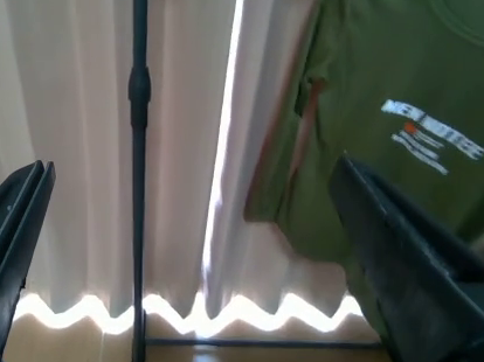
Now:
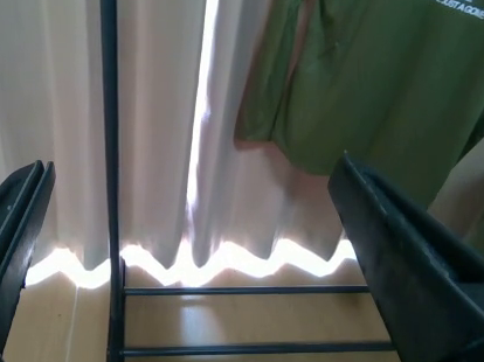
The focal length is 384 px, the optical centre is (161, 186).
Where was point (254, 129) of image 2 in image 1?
[261, 211]
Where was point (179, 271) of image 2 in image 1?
[194, 321]
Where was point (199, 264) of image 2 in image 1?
[211, 316]
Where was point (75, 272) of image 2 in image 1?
[101, 318]
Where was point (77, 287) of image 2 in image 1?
[103, 333]
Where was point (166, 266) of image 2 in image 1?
[183, 316]
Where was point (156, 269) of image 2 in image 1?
[173, 317]
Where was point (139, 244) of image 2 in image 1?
[159, 294]
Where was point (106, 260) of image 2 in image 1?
[130, 308]
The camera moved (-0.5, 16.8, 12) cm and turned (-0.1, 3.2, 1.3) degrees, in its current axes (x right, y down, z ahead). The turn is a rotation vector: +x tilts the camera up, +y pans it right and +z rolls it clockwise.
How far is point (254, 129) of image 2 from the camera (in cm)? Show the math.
Match in image 1: (261, 211)
Lens distortion: small
Without the rotation = (261, 211) rotated by (0.1, -3.2, -1.3) degrees = (239, 208)
Shift in y = 208 - 129 = 79 px
Pixels from centre = 208 - 186 = 22 px
Depth = (focal length * move down - pixels from centre * move ahead) / shift = (384 * 16.8 - 22 * 12) / 79 = (6451.2 - 264) / 79 = 6187.2 / 79 = 78.3 cm
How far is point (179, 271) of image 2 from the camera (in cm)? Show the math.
Match in image 1: (194, 321)
Lens distortion: small
Without the rotation = (194, 321) rotated by (0.1, -3.2, -1.3) degrees = (175, 319)
Shift in y = 319 - 271 = 48 px
Pixels from centre = 319 - 186 = 133 px
Depth = (focal length * move down - pixels from centre * move ahead) / shift = (384 * 16.8 - 133 * 12) / 48 = (6451.2 - 1596) / 48 = 4855.2 / 48 = 101.1 cm
